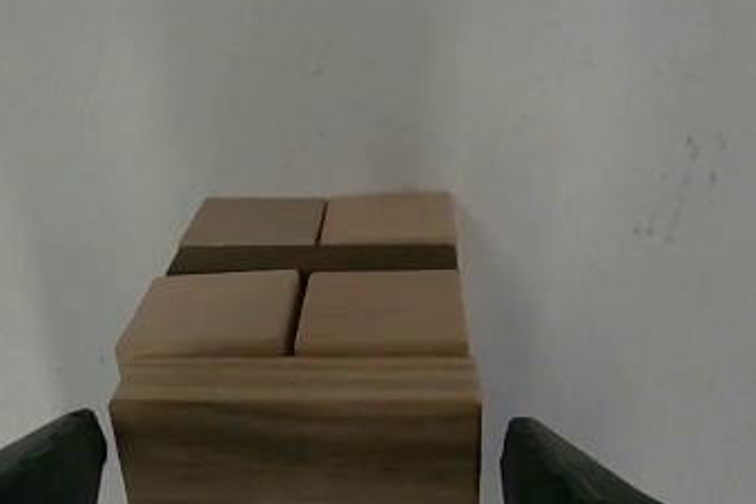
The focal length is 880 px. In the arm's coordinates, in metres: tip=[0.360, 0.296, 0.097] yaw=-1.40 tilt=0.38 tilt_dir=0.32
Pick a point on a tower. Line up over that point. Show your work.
Tower: pixel (295, 320)
Where the gripper would land: (298, 432)
Error right in the image ≈ -0.002 m
Error up in the image ≈ 0.012 m
Image right, in the arm's axes = (cos(yaw), sin(yaw)) = (cos(-1.40), sin(-1.40)) = (0.170, -0.985)
Image up, in the arm's axes = (-sin(yaw), cos(yaw)) = (0.985, 0.170)
Move = error right × image right + error up × image up = -0.002 × (0.170, -0.985) + 0.012 × (0.985, 0.170) = (0.011, 0.004) m
New position = tip + move = (0.360, 0.296) + (0.011, 0.004) = (0.371, 0.300) m
Distance to move = √(0.011² + 0.004²) = 0.012 m
Lined up before the move (within 0.02 m)? 0.012 < 0.02, so yes
